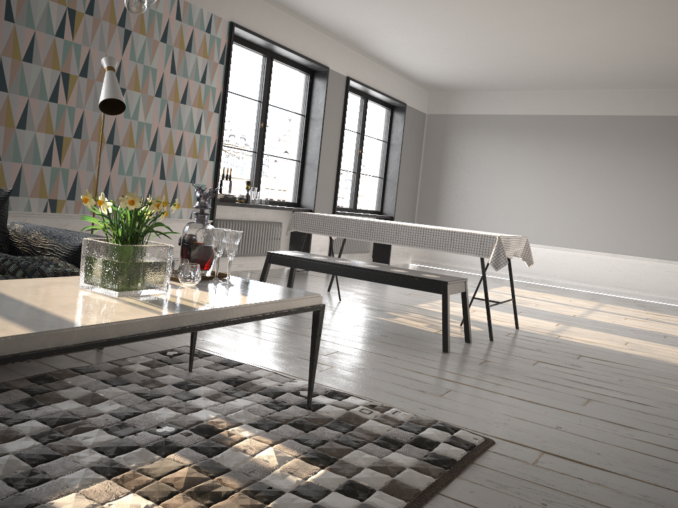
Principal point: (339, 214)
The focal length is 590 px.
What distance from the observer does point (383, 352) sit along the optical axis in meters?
3.63

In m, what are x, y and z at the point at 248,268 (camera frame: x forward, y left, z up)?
(6.99, 1.08, -0.65)

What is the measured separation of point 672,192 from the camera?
818cm

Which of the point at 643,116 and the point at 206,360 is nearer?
the point at 206,360

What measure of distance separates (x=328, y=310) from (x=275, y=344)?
4.47 feet

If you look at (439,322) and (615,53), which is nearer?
(439,322)

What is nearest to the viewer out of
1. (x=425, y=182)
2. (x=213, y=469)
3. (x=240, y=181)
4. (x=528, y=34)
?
(x=213, y=469)

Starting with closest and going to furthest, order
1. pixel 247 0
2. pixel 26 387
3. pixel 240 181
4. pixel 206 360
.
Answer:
pixel 26 387 < pixel 206 360 < pixel 247 0 < pixel 240 181

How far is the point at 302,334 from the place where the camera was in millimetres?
3911

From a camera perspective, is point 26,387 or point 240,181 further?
point 240,181

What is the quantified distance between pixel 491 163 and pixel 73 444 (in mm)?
8508

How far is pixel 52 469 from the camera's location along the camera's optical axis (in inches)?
68.2

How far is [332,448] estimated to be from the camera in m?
2.07

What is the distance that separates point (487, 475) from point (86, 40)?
427 centimetres

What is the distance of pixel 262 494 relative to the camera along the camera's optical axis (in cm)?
170

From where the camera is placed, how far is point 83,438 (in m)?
1.96

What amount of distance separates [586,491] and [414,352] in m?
1.79

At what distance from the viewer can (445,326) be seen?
12.6ft

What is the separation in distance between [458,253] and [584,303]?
3500 millimetres

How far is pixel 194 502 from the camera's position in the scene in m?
1.63

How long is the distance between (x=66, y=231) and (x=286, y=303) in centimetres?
162

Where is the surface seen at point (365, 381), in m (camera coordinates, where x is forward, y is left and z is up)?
(2.99, -0.14, -0.86)

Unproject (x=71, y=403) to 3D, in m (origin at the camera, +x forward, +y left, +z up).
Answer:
(2.27, 1.04, -0.73)
